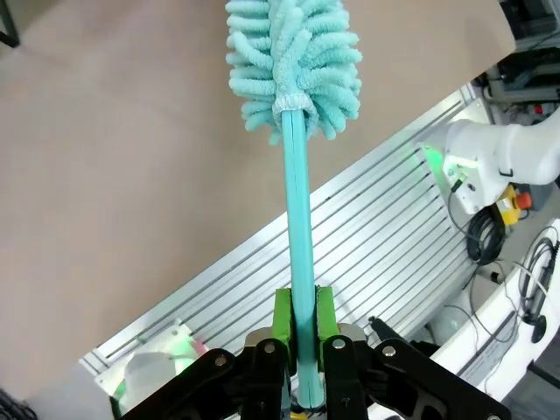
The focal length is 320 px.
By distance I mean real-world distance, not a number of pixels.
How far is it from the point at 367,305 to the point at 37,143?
659 millimetres

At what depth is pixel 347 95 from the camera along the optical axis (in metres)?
0.125

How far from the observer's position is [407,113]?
1.412ft

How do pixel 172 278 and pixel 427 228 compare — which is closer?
pixel 172 278

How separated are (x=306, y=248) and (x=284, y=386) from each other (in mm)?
55

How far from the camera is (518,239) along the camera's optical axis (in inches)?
28.21

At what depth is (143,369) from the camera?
1.591 feet

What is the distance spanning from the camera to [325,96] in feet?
0.413

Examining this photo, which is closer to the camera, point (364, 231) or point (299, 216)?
point (299, 216)

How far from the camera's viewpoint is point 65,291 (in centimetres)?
34.1

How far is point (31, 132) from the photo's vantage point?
29.1cm

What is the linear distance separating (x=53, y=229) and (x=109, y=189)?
0.312ft

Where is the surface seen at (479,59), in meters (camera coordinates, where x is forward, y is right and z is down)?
(0.455, 0.360, -0.288)

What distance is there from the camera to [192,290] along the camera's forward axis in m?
0.532

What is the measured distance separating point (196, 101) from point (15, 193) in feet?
0.866

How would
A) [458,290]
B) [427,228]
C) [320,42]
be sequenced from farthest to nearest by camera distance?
[458,290], [427,228], [320,42]

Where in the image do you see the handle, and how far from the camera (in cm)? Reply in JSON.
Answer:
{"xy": [300, 218], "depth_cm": 12.4}

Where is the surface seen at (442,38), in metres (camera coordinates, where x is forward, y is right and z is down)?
(0.424, 0.263, -0.295)
